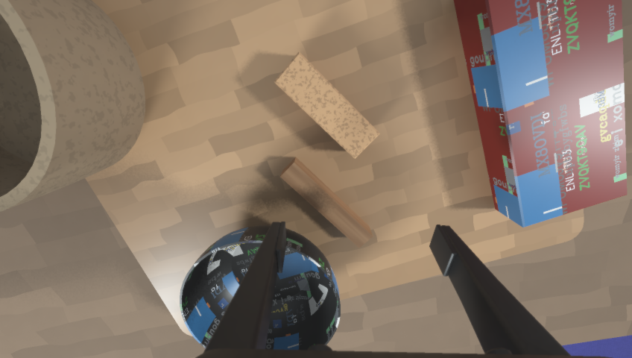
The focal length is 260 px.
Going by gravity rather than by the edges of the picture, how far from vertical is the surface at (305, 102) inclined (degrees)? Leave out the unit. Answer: 89
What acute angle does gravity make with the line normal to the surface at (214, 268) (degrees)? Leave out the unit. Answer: 54
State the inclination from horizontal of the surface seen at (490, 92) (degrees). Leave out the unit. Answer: 90
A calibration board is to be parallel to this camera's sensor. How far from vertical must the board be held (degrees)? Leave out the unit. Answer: 72
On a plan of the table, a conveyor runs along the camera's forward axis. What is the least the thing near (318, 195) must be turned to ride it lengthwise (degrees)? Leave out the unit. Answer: 46
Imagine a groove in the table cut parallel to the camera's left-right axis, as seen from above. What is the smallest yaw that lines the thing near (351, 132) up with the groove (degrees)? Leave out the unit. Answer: 43
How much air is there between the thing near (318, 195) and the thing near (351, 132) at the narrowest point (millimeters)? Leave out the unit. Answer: 24
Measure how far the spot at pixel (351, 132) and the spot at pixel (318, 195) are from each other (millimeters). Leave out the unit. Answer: 39
